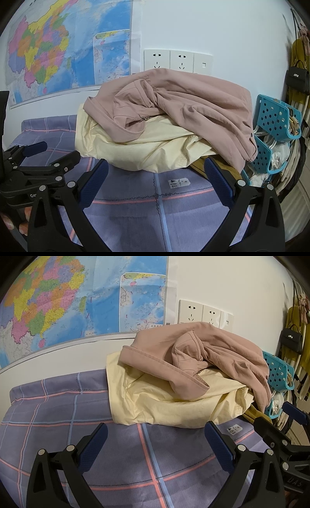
the pale yellow garment at pixel (x=139, y=143) depth estimate = 243 mm.
camera depth of point (x=125, y=214) = 163 mm.
distance from camera to the purple checked sheet at pixel (x=135, y=201) = 191 mm.
estimated depth of point (x=85, y=156) = 241 mm.
range to point (x=144, y=200) = 196 mm.
point (x=104, y=61) distance from lens = 337 mm.
point (x=155, y=112) camera distance = 281 mm.
point (x=185, y=212) depth estimate = 175 mm.
